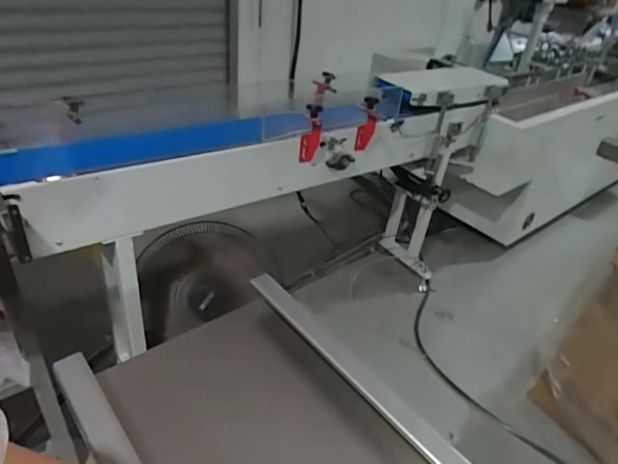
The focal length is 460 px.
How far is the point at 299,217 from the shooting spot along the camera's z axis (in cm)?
233.2

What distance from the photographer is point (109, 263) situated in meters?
1.240

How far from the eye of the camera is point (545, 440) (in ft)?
5.205

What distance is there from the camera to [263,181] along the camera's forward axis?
1298 mm

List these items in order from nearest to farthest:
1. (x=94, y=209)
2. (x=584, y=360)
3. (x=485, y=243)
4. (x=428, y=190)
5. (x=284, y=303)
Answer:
1. (x=284, y=303)
2. (x=94, y=209)
3. (x=584, y=360)
4. (x=428, y=190)
5. (x=485, y=243)

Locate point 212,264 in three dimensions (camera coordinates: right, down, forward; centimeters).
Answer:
(-32.1, 10.7, 155.9)

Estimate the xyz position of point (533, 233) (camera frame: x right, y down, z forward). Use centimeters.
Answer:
(131.3, 0.6, 266.3)

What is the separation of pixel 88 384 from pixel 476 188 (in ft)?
6.798

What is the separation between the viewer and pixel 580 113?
7.092ft

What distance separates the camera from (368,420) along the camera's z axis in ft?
1.920

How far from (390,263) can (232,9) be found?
143.6cm

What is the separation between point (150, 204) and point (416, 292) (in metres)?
1.469

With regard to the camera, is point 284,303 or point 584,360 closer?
point 284,303

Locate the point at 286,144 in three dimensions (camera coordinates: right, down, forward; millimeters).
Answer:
(-64, -257, 1359)

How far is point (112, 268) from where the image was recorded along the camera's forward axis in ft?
4.135

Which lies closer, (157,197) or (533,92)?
(157,197)

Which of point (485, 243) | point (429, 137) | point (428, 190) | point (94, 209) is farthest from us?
point (485, 243)

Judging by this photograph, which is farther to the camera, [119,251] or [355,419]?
[119,251]

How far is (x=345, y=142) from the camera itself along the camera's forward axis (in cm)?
149.6

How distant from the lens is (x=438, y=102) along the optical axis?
67.34 inches

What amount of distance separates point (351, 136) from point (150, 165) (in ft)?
2.166

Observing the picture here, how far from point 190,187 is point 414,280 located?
4.523 feet

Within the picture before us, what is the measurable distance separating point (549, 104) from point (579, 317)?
4.408 ft
